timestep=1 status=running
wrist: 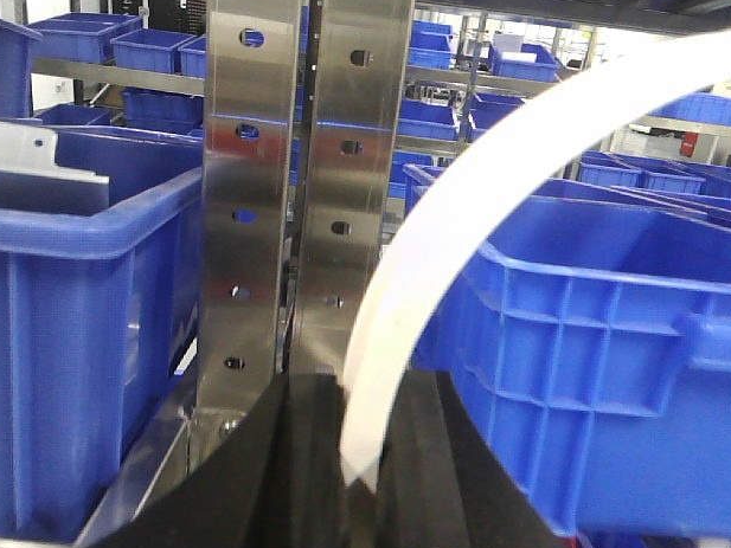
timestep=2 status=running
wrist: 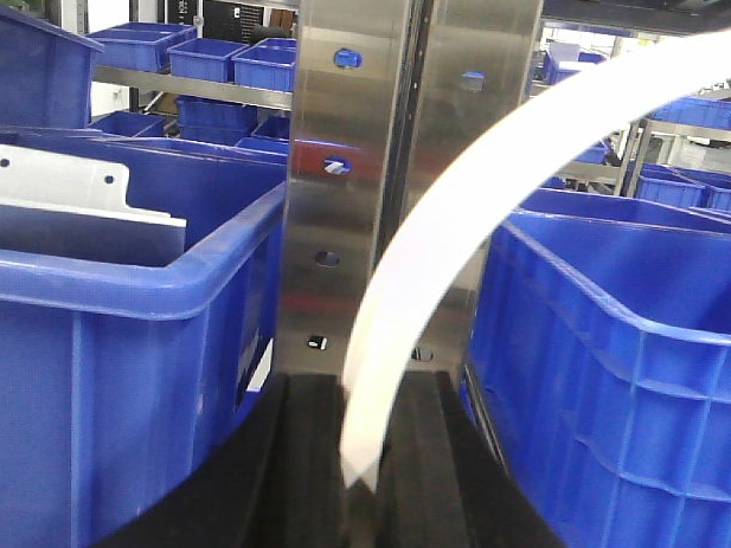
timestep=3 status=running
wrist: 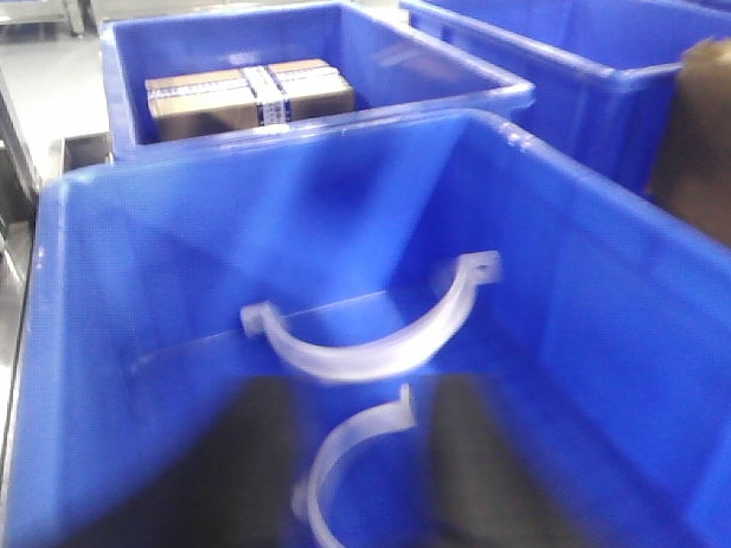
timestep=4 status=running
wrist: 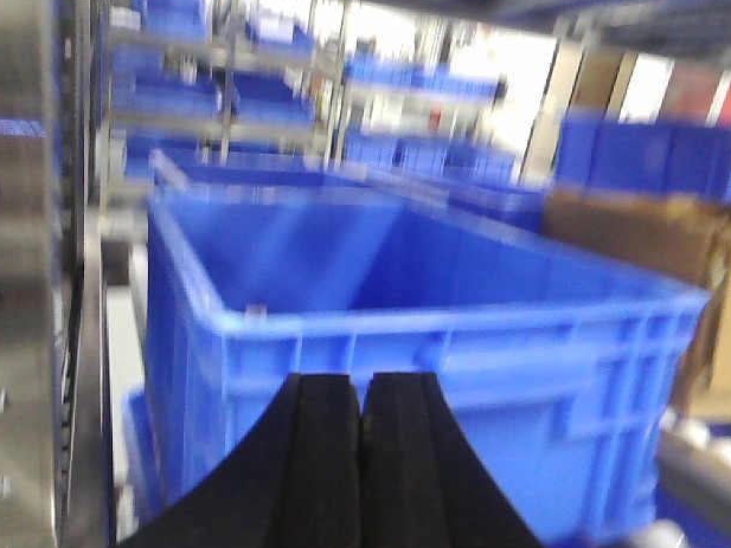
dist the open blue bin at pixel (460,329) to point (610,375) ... 0.130 m.
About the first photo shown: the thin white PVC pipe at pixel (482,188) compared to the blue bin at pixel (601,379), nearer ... The thin white PVC pipe.
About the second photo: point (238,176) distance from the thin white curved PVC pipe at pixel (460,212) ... 0.597 m.
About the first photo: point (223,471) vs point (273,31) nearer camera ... Point (223,471).
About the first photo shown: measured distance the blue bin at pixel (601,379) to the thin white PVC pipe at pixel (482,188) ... 0.281 m.
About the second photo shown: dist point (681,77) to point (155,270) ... 0.178 m.
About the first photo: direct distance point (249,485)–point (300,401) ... 0.024 m.
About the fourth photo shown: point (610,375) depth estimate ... 0.385 m.
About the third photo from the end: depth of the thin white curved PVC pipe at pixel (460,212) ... 0.091 m.
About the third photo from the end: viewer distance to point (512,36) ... 0.262 m.
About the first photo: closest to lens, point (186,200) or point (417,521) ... Point (417,521).
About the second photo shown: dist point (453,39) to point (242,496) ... 0.234 m.
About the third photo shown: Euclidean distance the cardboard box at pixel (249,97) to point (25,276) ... 0.334 m.
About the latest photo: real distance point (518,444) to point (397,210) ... 0.422 m.
